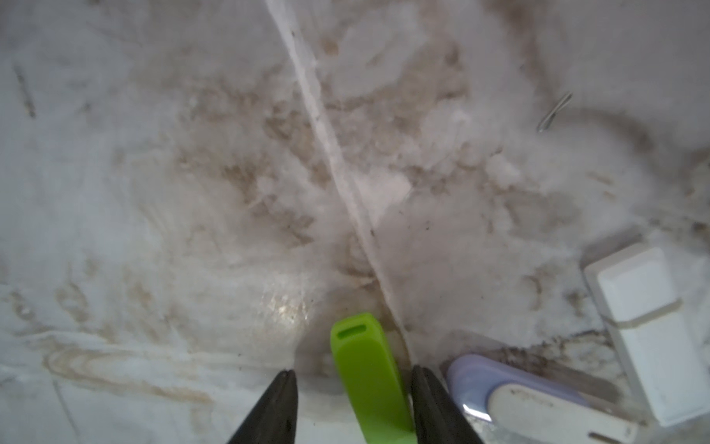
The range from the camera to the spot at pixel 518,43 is 0.08 m.
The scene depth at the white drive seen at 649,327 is 0.07 m.
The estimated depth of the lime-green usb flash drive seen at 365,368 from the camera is 0.08 m.
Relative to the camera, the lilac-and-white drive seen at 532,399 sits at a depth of 0.08 m.
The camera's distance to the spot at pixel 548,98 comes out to 0.08 m.
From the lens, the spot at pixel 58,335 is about 0.11 m away.
